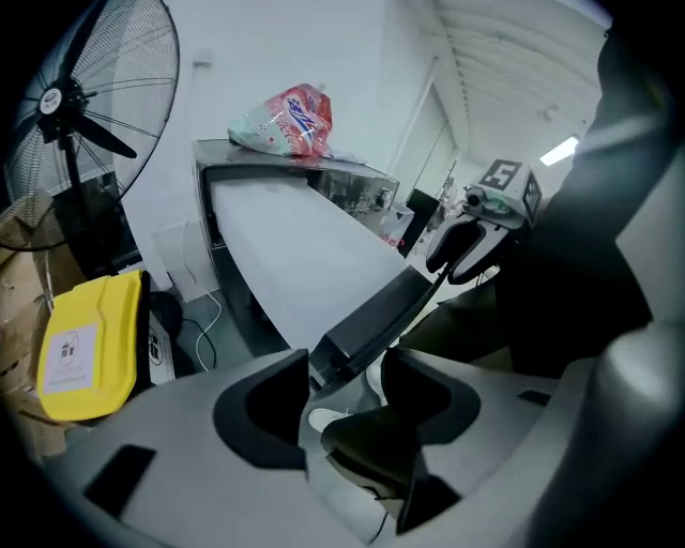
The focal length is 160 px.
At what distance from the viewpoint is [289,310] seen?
0.359ft

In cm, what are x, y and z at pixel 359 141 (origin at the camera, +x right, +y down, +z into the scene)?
(11.5, -113.0, 116.1)

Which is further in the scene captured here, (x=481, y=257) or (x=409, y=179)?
(x=409, y=179)

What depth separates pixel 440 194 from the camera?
2.095 m

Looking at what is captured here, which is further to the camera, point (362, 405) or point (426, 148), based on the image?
point (426, 148)

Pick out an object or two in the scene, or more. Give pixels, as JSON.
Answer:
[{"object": "standing fan", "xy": [90, 117]}]

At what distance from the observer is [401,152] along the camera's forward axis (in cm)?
166.7

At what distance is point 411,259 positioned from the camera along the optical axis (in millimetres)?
2588

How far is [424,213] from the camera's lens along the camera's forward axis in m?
1.995

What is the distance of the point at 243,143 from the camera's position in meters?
0.259

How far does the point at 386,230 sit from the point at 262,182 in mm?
1543

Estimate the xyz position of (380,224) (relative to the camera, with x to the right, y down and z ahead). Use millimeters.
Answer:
(140, -196, 625)

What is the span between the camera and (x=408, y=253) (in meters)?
2.333

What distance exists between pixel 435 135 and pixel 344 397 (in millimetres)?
4057

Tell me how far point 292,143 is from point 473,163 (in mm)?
5570

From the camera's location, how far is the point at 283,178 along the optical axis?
25.9 cm

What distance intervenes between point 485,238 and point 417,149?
123.23 inches
